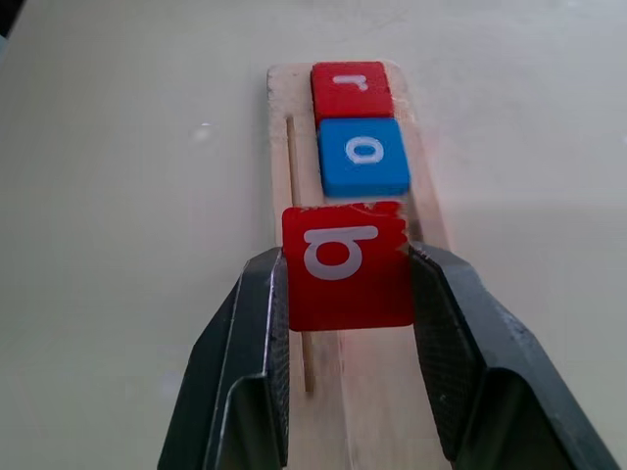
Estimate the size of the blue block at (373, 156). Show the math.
True size ~ 3.2 cm
Edge pixels: (320, 158), (405, 155)
Size in pixels = sqrt((405 - 320)**2 + (158 - 155)**2) = 85 px
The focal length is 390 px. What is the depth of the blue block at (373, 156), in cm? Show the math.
Depth = focal length * true size / size in pixels = 390 * 3.2 / 85 = 14.7 cm
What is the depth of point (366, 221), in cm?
9.8
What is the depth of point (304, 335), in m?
0.119
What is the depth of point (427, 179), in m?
0.146
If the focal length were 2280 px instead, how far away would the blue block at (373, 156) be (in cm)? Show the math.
Depth = focal length * true size / size in pixels = 2280 * 3.2 / 85 = 85.8 cm
